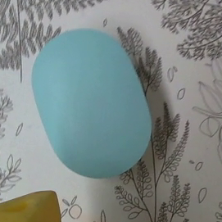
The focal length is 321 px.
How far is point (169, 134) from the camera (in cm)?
14.9
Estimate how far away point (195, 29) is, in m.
0.16
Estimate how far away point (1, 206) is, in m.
0.08
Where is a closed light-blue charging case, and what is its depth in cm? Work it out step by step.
Position in the image: (90, 101)
Opposite edges: (65, 31), (118, 175)
Span in pixels = sqrt((118 - 65)^2 + (175 - 31)^2) = 153 px
Physical span ≈ 5.9 cm
Distance = focal length * physical span / span in pixels = 321 * 5.9 / 153 = 12.4 cm
